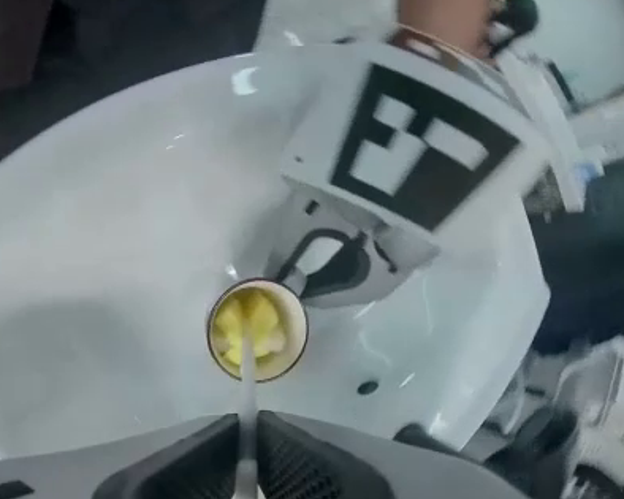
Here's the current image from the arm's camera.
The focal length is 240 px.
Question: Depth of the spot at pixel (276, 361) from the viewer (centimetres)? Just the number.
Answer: 16.8

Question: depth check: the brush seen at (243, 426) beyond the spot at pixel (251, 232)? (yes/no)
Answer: No

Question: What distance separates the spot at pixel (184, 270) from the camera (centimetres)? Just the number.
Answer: 20.3

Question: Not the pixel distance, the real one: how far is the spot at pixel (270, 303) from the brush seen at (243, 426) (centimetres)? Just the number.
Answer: 10.5

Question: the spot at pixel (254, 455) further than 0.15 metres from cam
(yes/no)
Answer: No

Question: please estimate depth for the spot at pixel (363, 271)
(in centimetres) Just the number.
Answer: 18.4

